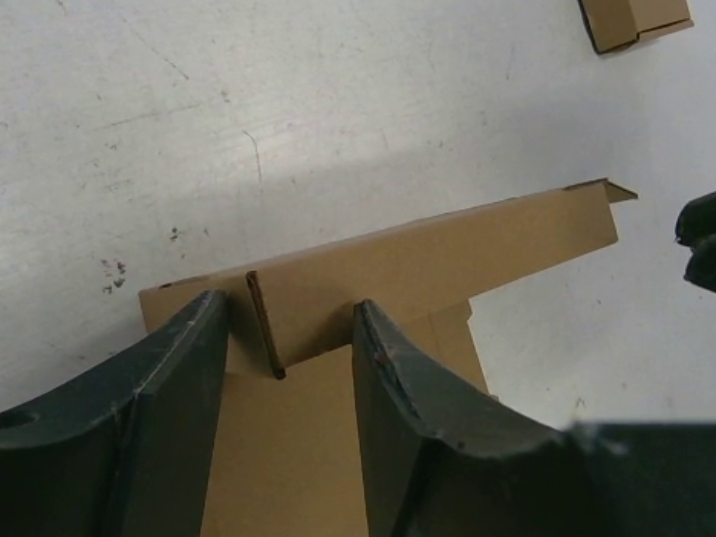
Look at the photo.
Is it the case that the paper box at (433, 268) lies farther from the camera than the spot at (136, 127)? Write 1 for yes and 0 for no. 0
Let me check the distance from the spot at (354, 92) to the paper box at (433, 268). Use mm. Somewhere around 124 mm.
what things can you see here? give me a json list ["black gripper fingers", "folded brown cardboard piece", "brown cardboard piece in the top right corner", "black object at the right edge", "pale scuffed surface"]
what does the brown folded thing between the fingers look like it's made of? it looks like it's made of cardboard.
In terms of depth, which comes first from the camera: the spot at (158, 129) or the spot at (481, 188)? The spot at (158, 129) is closest.
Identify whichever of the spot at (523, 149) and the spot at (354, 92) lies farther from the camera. The spot at (523, 149) lies farther out.
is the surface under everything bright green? no, it's a pale grey-white
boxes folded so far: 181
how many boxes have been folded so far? 181 boxes
